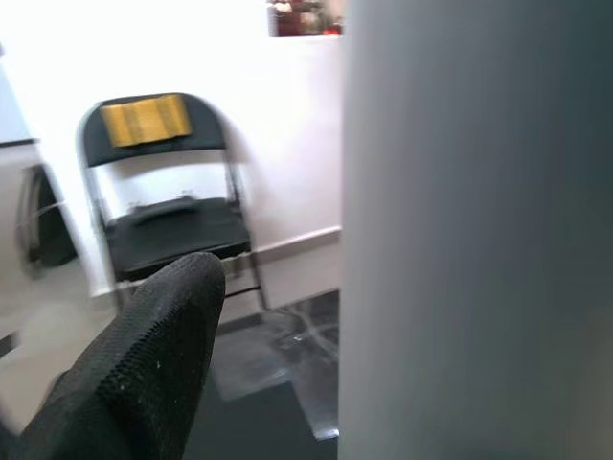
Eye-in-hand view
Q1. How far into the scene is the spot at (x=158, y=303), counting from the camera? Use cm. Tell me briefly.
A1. The spot at (x=158, y=303) is at a depth of 7.4 cm.

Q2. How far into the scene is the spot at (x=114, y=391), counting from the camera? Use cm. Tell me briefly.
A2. The spot at (x=114, y=391) is at a depth of 6.1 cm.

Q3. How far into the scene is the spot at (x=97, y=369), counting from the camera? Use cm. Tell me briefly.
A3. The spot at (x=97, y=369) is at a depth of 6.3 cm.

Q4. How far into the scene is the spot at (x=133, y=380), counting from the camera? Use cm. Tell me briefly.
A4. The spot at (x=133, y=380) is at a depth of 6.2 cm.

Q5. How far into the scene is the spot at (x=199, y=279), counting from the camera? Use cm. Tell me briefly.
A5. The spot at (x=199, y=279) is at a depth of 8.6 cm.

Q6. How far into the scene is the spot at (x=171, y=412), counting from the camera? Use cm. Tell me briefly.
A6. The spot at (x=171, y=412) is at a depth of 6.7 cm.

